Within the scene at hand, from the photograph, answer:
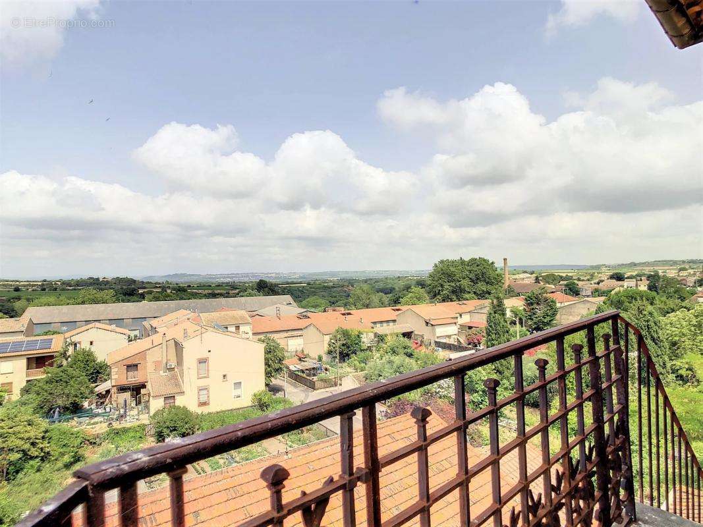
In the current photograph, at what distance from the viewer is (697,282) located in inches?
1939

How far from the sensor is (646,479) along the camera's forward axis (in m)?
9.76

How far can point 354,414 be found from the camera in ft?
2.60

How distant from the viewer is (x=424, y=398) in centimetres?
1504

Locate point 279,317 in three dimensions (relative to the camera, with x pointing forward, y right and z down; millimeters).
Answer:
(34562, -6635, 4961)

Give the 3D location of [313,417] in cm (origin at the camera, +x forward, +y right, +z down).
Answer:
(71, -7, 29)

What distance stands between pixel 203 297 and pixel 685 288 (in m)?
66.5

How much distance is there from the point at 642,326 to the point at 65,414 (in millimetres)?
26298

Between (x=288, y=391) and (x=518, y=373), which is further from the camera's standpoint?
(x=288, y=391)

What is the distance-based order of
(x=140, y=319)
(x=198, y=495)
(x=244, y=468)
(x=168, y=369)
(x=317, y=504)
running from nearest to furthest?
(x=317, y=504) → (x=198, y=495) → (x=244, y=468) → (x=168, y=369) → (x=140, y=319)

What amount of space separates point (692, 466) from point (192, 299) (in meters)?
59.0

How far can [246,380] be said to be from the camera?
17.8m

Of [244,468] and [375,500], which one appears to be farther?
[244,468]

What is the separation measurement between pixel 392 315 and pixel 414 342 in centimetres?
539

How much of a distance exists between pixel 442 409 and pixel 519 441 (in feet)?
42.3

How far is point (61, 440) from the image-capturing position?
13086mm

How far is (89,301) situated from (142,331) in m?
16.3

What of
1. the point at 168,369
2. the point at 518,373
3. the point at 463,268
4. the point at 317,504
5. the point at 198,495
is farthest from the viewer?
the point at 463,268

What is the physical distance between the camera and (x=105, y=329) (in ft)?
81.0

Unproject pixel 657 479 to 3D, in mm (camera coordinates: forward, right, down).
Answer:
(2176, 1782, 1259)

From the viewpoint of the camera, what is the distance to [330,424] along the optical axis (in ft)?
44.0

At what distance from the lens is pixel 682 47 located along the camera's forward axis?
1765 millimetres

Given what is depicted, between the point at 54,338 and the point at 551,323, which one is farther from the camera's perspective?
the point at 551,323
